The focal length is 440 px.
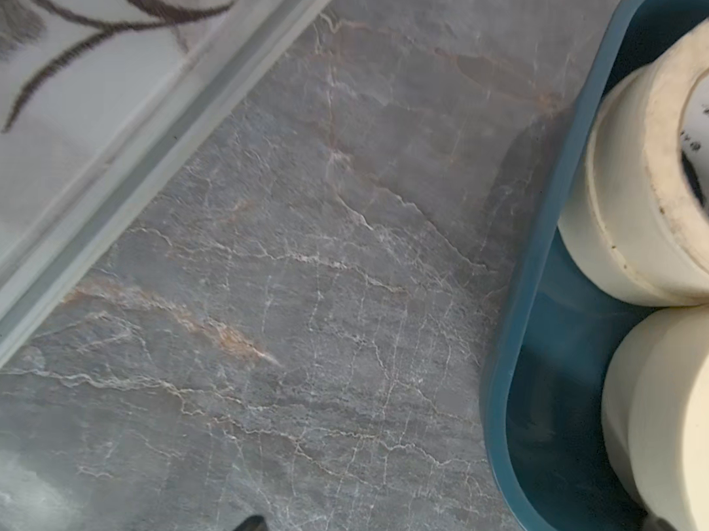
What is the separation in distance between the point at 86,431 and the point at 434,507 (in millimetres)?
164

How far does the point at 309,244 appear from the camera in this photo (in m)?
0.235

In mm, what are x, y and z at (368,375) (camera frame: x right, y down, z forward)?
(9, 53, 224)

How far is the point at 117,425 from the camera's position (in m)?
0.225

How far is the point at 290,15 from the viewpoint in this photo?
257 mm

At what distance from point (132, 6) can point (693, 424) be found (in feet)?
1.025

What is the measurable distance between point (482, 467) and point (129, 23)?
275 mm

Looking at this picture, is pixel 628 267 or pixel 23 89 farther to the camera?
pixel 23 89

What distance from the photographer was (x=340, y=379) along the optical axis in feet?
0.736

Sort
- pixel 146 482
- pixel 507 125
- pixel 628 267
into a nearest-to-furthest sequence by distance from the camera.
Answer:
pixel 628 267, pixel 146 482, pixel 507 125

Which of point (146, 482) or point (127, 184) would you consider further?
point (127, 184)

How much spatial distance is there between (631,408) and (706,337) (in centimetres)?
4.4

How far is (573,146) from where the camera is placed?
166 millimetres

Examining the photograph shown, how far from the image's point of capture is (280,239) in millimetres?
236

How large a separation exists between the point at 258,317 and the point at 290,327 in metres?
0.016

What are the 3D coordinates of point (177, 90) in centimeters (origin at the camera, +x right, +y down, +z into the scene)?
(-8.6, -8.3, 25.5)

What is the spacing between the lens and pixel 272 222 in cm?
23.7

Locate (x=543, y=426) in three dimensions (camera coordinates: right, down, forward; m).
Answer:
(0.102, 0.082, 0.217)

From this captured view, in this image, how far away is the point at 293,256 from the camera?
23.5cm

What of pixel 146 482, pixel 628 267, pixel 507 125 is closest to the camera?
pixel 628 267

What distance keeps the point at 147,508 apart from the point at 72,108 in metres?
0.186

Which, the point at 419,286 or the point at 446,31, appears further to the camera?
the point at 446,31

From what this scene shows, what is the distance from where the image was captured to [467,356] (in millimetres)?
224
